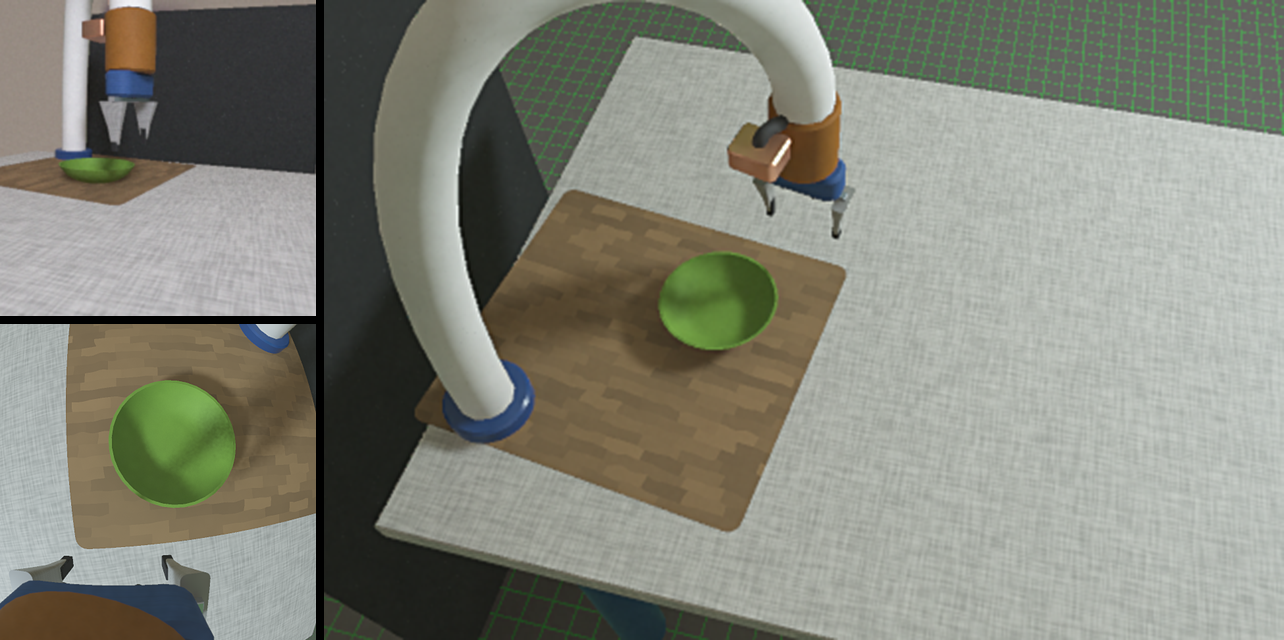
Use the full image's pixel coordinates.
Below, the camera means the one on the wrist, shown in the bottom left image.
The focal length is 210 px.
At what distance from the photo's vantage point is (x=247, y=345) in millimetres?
241

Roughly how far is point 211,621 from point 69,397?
1.132 ft

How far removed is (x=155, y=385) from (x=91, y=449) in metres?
0.096

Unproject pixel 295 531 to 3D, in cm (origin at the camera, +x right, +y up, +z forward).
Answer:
(20.3, -7.1, 25.2)

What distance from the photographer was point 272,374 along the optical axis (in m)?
0.246

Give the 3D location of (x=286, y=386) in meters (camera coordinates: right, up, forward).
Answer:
(0.199, 0.142, 0.249)

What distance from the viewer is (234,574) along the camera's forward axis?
24.0 cm

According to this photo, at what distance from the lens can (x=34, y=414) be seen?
206 mm

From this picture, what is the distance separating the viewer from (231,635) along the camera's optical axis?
24.3cm

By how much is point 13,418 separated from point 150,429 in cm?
17.2

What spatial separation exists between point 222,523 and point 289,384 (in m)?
0.236

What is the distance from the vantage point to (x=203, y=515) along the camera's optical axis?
9.13 inches

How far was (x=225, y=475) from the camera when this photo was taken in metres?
0.205

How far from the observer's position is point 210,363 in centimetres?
23.3

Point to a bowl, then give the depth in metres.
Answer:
[171,444], 0.222 metres
